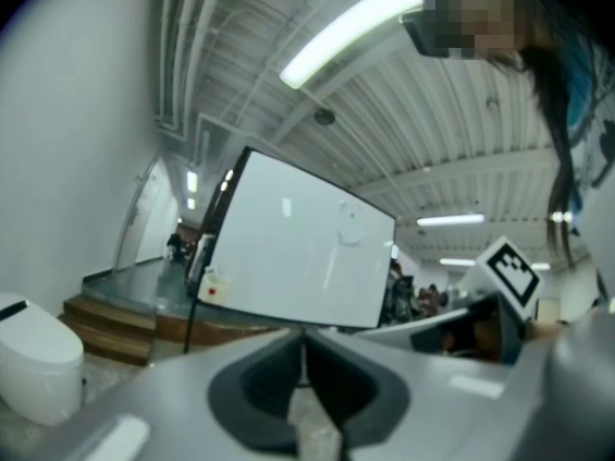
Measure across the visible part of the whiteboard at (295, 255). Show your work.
Physical span ≈ 91.4 cm
Endpoints: (280, 320), (314, 174)
Apparent span = √((314 − 280)² + (320 − 174)²) = 150 px
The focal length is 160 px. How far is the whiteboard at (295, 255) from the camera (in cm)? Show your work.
Depth = focal length × physical span ÷ apparent span = 160 × 91.4 ÷ 150 = 97.5 cm
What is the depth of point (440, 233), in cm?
345.4
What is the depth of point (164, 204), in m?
3.401
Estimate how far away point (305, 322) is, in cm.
92.7
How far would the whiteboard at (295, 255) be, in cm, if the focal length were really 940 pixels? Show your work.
Depth = focal length × physical span ÷ apparent span = 940 × 91.4 ÷ 150 = 572.8 cm
